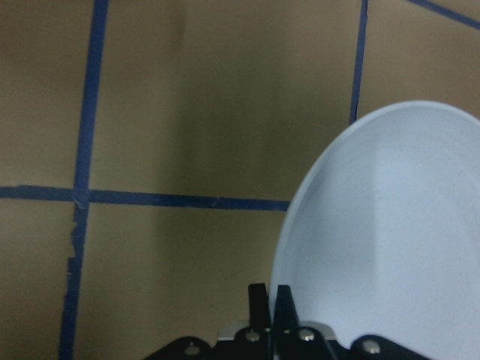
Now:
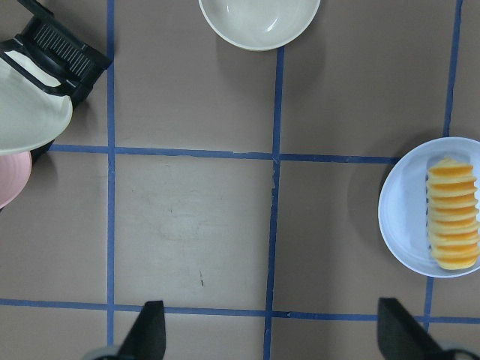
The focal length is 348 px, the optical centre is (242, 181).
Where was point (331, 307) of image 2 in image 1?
out of view
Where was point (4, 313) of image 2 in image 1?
out of view
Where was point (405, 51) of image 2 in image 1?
[300, 42]
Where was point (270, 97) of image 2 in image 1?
[71, 78]
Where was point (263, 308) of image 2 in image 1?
out of view
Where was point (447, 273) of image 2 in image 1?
out of view
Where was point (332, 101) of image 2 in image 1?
[191, 102]
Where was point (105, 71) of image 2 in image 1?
out of view
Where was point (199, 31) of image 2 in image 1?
out of view
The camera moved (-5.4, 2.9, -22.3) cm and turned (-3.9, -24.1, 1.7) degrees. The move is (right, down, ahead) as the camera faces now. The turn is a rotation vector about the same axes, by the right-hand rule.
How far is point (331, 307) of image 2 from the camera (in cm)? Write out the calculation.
Match in image 1: out of view, so can't triangulate
Depth ≈ 52.9 cm
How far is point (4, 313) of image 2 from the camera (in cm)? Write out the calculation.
Match in image 1: out of view, so can't triangulate
Depth ≈ 53.2 cm
